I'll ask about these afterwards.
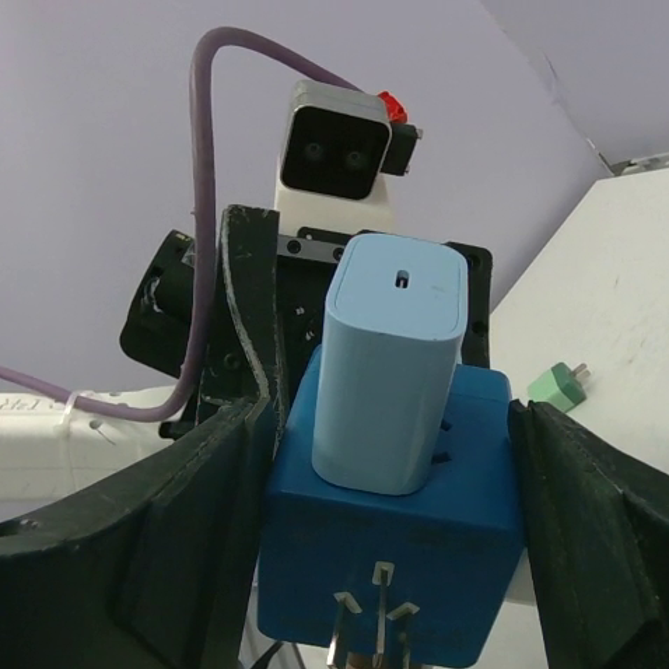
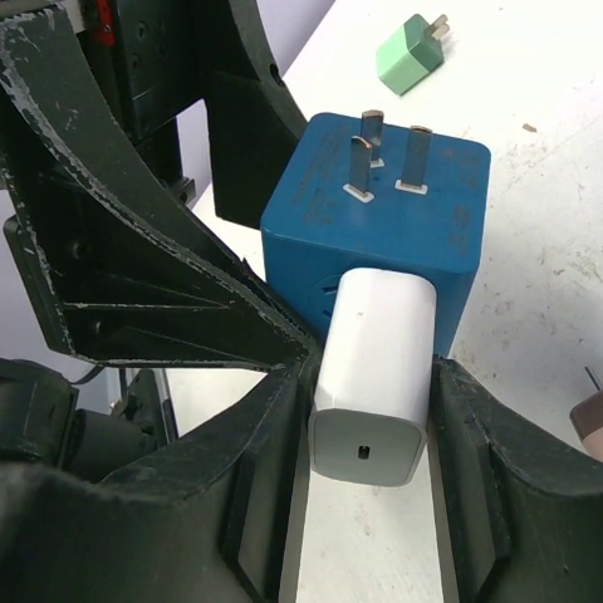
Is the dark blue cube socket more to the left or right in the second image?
right
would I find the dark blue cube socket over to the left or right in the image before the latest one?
right
